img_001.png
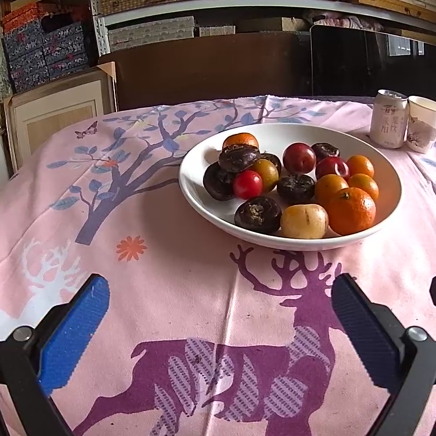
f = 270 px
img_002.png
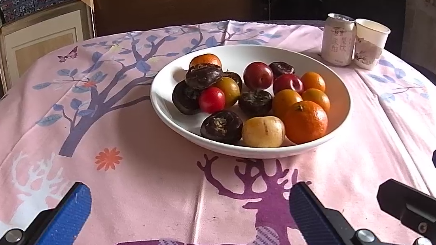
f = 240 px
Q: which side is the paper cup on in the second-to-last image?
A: Right
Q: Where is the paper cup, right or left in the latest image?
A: Right
